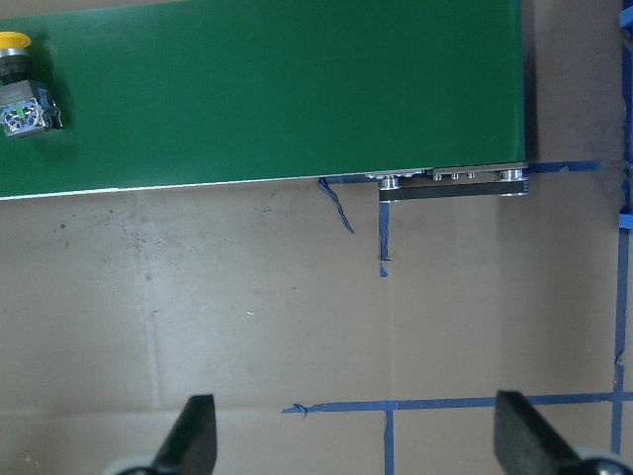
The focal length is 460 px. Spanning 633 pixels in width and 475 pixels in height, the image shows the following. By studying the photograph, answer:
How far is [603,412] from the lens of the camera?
47.7cm

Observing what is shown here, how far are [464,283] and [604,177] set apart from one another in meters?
0.171

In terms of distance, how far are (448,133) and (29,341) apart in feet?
1.553

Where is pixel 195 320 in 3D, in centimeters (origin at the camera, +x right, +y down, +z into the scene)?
(-12.9, 8.6, 48.1)

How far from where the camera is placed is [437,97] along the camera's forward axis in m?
0.379

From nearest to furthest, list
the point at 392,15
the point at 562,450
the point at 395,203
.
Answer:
1. the point at 562,450
2. the point at 392,15
3. the point at 395,203

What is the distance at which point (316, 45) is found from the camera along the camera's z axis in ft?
1.240

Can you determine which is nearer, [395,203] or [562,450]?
[562,450]

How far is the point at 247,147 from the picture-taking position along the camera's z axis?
1.272 feet

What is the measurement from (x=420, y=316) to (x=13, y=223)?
43.2cm

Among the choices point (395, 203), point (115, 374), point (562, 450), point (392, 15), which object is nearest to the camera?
point (562, 450)

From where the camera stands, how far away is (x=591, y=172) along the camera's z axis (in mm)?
450

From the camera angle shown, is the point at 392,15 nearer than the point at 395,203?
Yes

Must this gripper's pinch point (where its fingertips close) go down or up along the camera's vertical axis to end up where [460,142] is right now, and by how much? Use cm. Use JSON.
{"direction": "up", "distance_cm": 13.6}

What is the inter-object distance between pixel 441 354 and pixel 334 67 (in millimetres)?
301

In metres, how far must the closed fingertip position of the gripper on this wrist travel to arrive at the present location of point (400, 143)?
0.267

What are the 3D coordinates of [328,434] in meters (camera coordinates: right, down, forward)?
(0.011, 0.210, 0.490)

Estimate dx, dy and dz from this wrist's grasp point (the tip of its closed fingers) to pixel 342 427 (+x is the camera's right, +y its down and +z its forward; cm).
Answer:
(1.4, 14.5, 32.9)

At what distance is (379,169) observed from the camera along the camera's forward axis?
0.385 m

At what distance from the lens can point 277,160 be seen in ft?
1.272

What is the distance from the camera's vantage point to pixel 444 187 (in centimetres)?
39.6

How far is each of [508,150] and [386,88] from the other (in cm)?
11.4

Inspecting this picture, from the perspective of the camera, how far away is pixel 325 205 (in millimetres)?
463

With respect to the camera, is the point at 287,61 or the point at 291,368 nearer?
the point at 287,61

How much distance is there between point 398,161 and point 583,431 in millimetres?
355

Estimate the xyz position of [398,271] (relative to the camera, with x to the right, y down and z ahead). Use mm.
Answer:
(81, 35, 468)

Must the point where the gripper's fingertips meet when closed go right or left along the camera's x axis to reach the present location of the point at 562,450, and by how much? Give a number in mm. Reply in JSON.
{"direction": "right", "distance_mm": 47}
